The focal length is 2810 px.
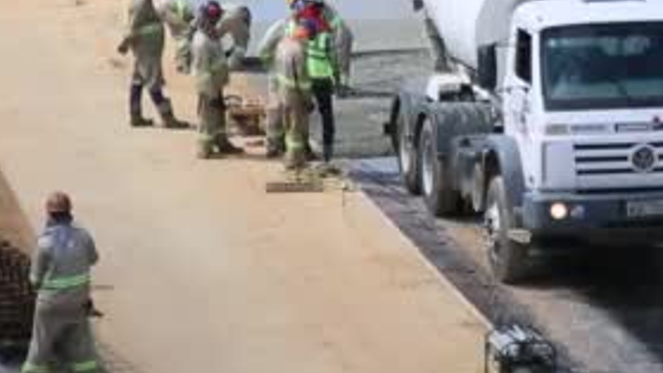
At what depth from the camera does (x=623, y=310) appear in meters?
22.3

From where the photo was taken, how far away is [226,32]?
30577 mm

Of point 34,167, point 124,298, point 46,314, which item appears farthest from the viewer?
point 34,167

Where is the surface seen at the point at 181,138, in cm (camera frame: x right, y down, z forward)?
(-147, -47, 2778)

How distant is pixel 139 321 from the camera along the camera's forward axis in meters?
21.8

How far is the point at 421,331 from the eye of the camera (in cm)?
2138

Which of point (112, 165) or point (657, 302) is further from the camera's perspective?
point (112, 165)

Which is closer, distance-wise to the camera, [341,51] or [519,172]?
[519,172]

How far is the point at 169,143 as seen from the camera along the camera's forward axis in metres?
27.6

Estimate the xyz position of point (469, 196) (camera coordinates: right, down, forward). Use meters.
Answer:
(1.19, 0.08, 24.17)

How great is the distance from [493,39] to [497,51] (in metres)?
0.62

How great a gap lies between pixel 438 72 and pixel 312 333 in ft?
19.8

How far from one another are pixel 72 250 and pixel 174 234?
5.19m

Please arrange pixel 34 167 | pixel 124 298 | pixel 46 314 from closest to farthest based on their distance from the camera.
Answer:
1. pixel 46 314
2. pixel 124 298
3. pixel 34 167

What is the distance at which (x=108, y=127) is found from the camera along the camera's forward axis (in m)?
28.3

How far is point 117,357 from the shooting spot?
20.9 m

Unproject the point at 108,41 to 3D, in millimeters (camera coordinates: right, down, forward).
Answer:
(-2573, -1672, 32513)

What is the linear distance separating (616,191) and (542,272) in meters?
1.51

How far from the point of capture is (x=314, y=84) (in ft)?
86.0

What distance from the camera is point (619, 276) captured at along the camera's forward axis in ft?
76.0

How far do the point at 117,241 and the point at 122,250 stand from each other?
0.30 meters

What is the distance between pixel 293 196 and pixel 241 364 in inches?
200

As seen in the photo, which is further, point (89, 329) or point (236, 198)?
point (236, 198)
